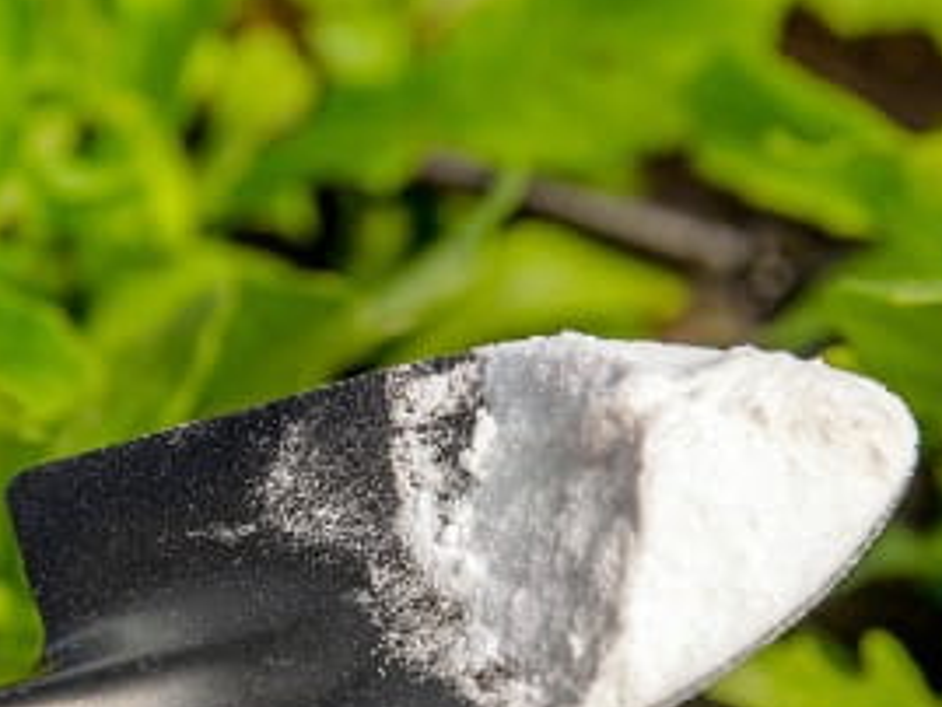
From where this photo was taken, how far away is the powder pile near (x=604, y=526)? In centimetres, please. 40.9 cm
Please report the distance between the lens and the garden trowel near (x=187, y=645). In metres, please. 0.423 m
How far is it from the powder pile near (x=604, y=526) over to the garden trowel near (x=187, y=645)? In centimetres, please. 4.5 cm
